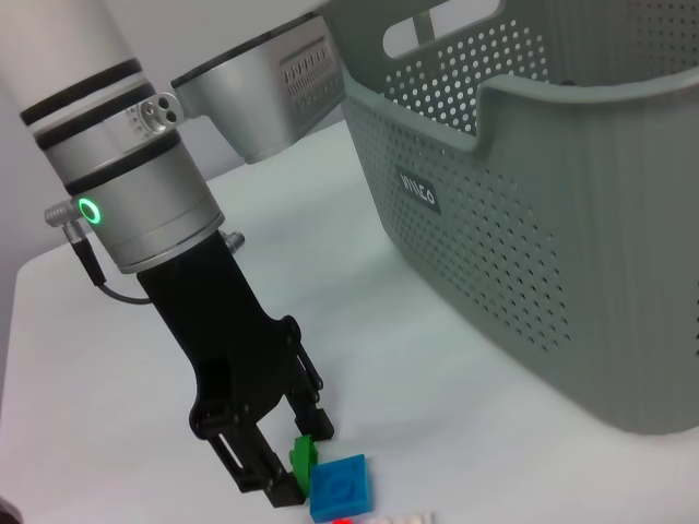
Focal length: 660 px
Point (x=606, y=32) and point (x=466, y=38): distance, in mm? It's about 113 mm.
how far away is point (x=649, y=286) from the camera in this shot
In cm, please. The camera is 27.3 cm from point (x=649, y=286).
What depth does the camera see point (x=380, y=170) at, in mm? Estimated at 472 mm.
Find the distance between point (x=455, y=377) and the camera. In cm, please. Its depth is about 41.6 cm.
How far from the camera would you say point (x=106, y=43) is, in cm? That's 27.6 cm.
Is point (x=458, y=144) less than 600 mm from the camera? yes
